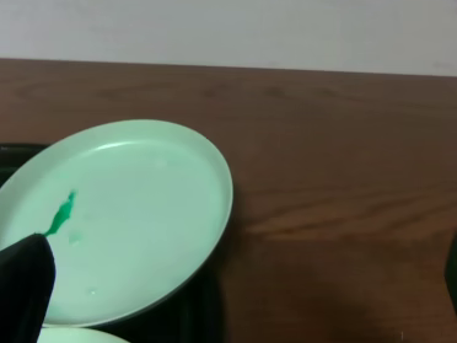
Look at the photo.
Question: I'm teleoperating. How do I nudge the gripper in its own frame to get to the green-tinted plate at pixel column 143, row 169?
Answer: Left 0.086 m, down 0.106 m and forward 0.221 m.

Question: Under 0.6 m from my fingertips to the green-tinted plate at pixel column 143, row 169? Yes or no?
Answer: Yes.

